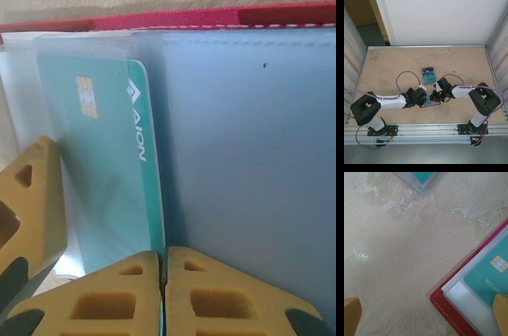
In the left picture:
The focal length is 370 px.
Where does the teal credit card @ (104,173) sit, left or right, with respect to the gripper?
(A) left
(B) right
A
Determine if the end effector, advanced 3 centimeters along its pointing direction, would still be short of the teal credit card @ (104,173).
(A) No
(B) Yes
A
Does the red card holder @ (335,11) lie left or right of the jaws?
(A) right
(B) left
A
